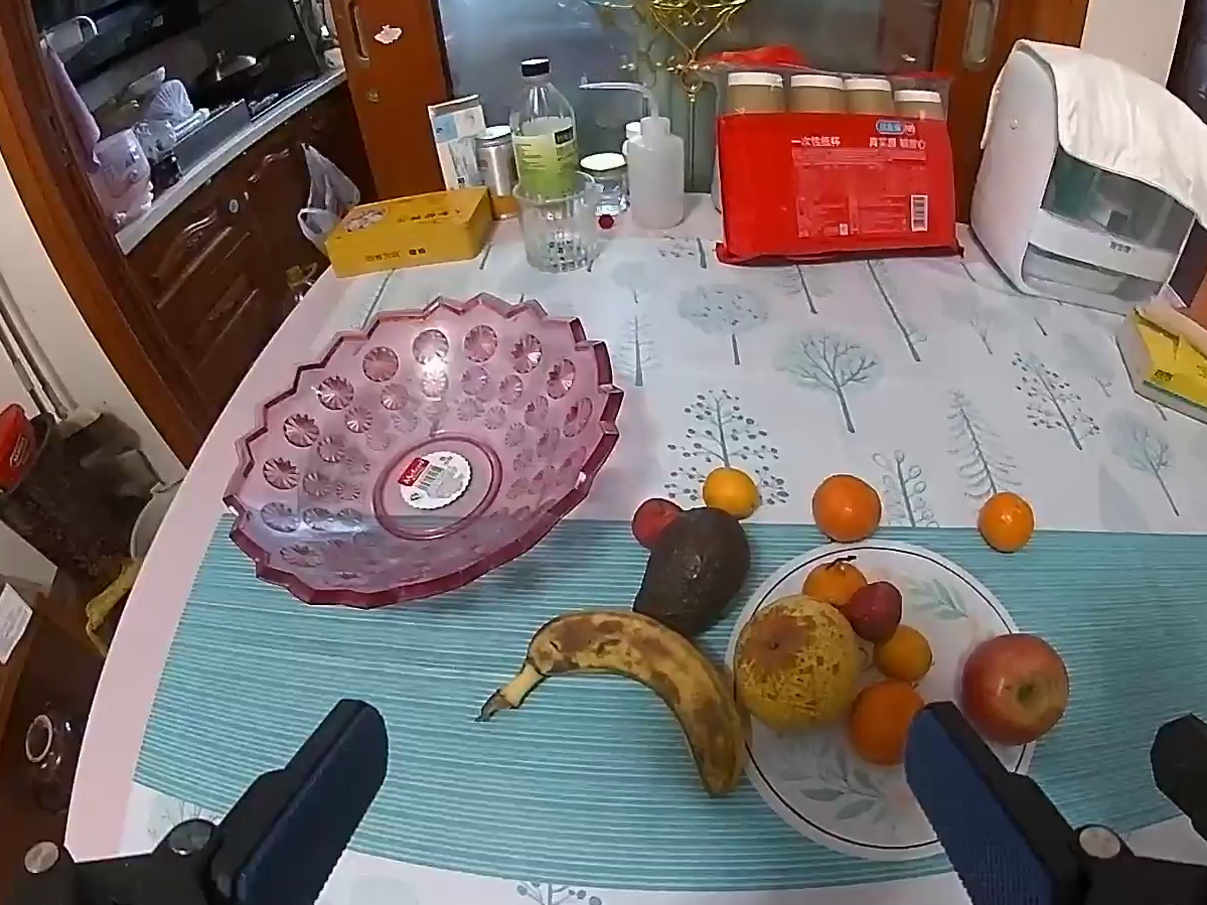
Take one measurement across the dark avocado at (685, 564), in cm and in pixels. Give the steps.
True span ≈ 5.3 cm
Opposite edges: (653, 548), (738, 590)
Apparent span = sqrt((738 - 653)^2 + (590 - 548)^2) = 95 px
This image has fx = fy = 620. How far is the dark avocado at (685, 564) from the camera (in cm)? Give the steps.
Distance from the camera = focal length * true span / apparent span = 620 * 5.3 / 95 = 34.6 cm
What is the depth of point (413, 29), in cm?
52.8
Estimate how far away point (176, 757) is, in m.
0.315
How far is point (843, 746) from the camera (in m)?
0.323
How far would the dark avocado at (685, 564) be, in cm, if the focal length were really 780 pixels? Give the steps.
Distance from the camera = focal length * true span / apparent span = 780 * 5.3 / 95 = 43.5 cm
